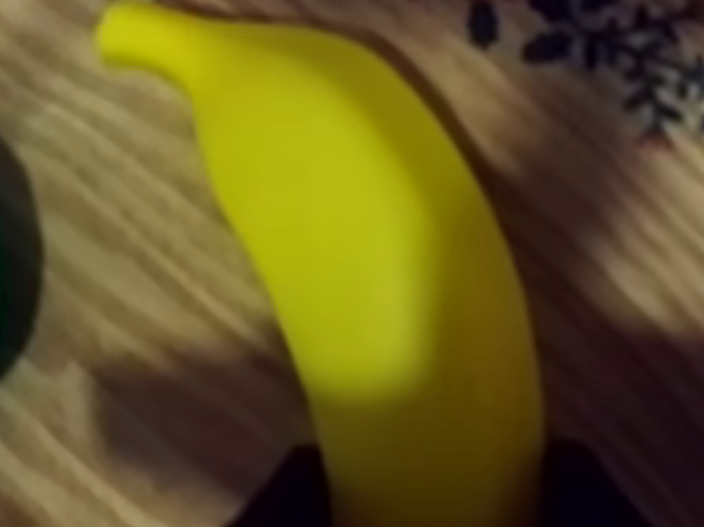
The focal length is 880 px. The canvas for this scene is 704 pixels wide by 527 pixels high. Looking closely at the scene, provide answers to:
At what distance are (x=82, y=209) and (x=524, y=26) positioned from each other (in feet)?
0.295

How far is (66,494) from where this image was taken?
17.8cm

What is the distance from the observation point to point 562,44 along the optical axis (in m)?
0.124

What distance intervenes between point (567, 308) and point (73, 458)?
0.107 m

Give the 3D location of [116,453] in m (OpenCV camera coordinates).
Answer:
(-0.048, 0.038, 0.171)

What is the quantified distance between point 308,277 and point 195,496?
65 mm

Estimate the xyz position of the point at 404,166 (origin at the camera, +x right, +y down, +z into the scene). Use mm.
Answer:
(7, -13, 121)

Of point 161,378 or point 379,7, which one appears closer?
point 379,7

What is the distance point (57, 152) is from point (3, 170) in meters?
0.015

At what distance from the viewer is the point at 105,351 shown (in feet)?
0.552

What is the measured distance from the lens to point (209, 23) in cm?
13.7

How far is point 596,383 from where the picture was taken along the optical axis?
133mm

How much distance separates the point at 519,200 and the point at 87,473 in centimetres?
10.6

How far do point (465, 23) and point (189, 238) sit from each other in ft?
0.206

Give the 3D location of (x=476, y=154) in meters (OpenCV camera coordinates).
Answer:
(0.019, -0.017, 0.133)

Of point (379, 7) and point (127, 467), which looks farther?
point (127, 467)

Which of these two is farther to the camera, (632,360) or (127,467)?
(127,467)

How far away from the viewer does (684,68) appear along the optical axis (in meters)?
0.117

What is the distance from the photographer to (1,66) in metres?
0.162

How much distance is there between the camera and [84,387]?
0.172 meters

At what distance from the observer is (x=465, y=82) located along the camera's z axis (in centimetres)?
13.1
